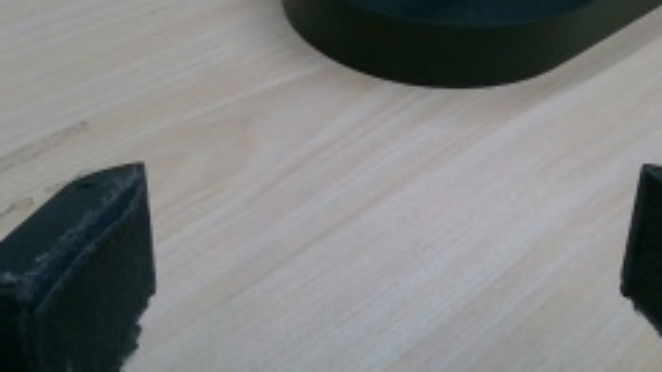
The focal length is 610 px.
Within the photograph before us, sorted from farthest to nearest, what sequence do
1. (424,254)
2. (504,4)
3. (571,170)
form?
1. (504,4)
2. (571,170)
3. (424,254)

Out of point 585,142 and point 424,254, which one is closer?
point 424,254

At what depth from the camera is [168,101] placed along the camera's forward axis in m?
0.248

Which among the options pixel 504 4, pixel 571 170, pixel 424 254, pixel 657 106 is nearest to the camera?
pixel 424 254

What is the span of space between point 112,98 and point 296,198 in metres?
0.095

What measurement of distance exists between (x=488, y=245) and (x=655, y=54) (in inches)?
5.50

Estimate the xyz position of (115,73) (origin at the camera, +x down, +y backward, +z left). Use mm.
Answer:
(-49, -260, 93)

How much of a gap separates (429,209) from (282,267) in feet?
0.180

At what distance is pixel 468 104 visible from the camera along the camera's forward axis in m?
0.245

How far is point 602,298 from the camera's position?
18.7 centimetres

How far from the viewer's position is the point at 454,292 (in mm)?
189

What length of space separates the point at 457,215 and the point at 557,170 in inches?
1.76

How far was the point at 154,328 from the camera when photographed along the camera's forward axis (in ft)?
0.597

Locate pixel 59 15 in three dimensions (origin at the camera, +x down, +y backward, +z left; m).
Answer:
(-0.083, -0.290, 0.131)

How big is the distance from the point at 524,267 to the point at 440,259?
0.087 feet

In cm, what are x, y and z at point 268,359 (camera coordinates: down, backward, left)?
(5.0, -17.5, 1.8)

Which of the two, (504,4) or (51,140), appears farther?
(504,4)

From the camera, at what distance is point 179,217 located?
208mm

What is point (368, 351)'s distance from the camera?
17.6 cm

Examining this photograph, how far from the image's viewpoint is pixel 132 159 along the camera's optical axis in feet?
0.744

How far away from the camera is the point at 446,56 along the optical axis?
241 mm

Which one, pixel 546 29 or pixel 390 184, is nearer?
pixel 390 184

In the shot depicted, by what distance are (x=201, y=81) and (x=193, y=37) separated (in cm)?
3.3
